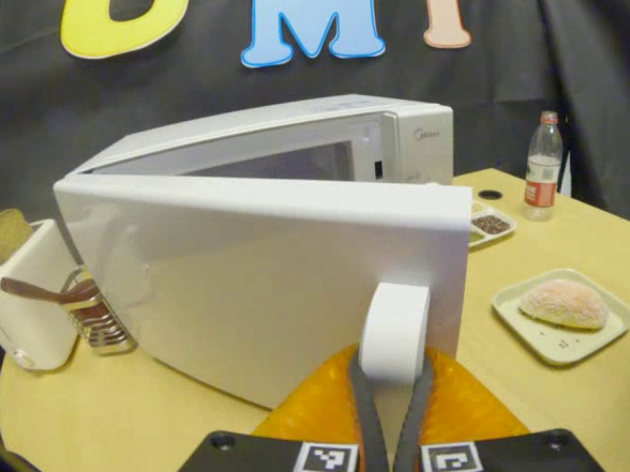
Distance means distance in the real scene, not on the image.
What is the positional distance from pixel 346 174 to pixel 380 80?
49.7 centimetres

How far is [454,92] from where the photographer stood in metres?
0.80

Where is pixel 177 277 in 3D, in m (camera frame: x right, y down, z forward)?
(-0.086, 0.030, 0.198)

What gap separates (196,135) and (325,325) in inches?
9.60

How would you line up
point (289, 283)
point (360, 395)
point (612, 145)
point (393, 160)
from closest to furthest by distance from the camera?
1. point (360, 395)
2. point (289, 283)
3. point (393, 160)
4. point (612, 145)

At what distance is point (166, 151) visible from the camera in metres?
0.30

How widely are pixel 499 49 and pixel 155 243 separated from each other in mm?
1082

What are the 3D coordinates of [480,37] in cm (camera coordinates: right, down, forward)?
(45.5, -65.9, 75.1)

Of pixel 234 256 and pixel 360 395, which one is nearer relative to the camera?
pixel 360 395

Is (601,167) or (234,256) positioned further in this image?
(601,167)

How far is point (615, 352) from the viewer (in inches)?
10.30

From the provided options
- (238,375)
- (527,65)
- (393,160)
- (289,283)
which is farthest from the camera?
(527,65)

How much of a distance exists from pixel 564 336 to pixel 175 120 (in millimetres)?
784

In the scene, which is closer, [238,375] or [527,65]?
[238,375]

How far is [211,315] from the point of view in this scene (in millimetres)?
207

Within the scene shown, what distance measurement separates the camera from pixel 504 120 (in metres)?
0.87

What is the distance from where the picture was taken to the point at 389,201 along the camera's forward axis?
128mm

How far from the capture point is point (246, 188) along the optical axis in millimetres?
150

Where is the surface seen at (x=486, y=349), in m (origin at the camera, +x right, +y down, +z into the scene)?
(0.188, 0.154, 0.337)

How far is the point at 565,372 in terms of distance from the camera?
0.27 metres

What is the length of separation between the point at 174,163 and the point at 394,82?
2.164 ft

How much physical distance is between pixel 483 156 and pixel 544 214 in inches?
16.59

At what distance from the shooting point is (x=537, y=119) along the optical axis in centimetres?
88.2
